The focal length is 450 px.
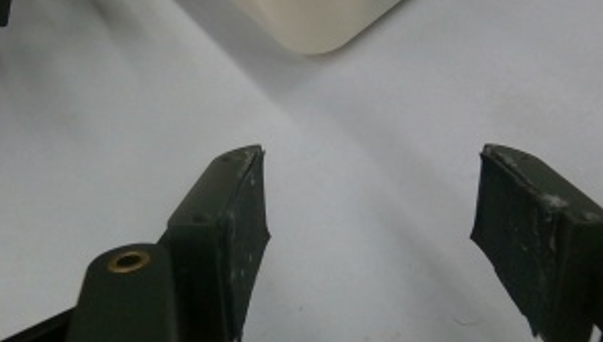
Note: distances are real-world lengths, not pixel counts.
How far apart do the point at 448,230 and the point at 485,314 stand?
0.030 metres

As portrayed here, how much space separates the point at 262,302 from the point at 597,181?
0.123 metres

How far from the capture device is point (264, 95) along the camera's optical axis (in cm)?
20.3

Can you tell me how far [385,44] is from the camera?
19.7cm

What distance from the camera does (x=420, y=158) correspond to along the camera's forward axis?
165 millimetres

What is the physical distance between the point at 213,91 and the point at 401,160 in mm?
98

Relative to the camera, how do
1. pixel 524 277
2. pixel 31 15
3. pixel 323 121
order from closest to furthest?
pixel 524 277 → pixel 323 121 → pixel 31 15

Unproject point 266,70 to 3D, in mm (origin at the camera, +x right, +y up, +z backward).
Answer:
(-16, 47, -210)

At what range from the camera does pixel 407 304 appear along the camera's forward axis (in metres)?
0.142

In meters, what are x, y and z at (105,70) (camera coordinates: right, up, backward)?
(-0.102, 0.053, -0.244)

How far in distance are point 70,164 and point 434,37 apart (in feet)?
0.580

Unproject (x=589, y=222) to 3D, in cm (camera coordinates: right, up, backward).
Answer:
(4.6, -0.8, -6.6)

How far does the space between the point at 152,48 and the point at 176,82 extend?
0.033m

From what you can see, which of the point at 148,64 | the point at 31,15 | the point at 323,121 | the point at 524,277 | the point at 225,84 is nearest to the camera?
the point at 524,277

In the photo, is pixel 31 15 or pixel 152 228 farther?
pixel 31 15

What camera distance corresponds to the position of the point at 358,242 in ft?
0.515

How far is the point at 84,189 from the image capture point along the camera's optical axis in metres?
0.208

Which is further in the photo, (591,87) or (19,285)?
(19,285)

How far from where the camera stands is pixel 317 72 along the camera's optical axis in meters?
0.200

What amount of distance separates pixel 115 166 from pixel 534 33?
192mm

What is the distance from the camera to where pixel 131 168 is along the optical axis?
0.205 meters

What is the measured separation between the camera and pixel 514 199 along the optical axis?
0.271 feet

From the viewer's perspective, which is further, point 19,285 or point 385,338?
point 19,285
